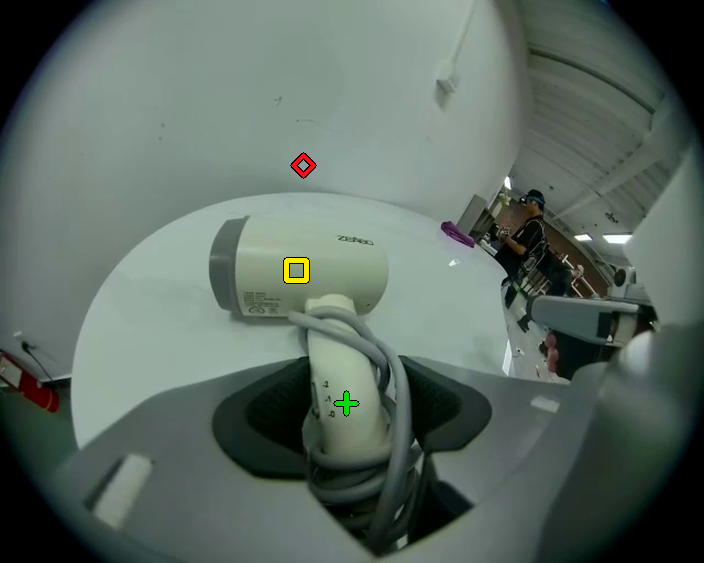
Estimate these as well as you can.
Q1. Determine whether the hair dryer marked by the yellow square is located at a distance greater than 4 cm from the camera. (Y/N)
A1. Y

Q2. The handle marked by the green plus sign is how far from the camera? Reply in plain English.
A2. Roughly 6.8 cm from the viewpoint.

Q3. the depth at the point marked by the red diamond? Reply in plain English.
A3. Its depth is about 39.6 cm.

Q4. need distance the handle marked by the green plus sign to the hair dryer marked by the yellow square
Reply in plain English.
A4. The distance is about 7.7 cm.

